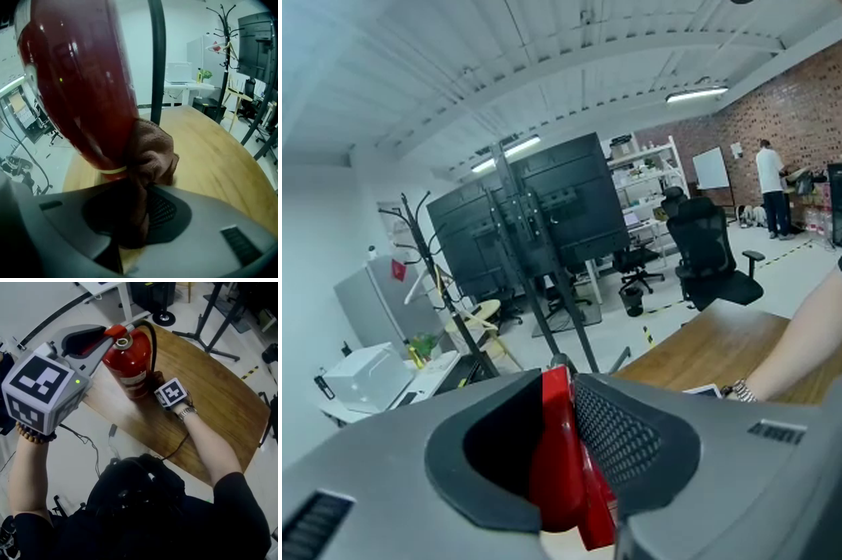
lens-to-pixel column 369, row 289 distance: 3.7 feet
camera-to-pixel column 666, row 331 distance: 5.7 feet
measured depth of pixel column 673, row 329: 5.6 feet
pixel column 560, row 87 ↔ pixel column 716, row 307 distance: 10.0 feet
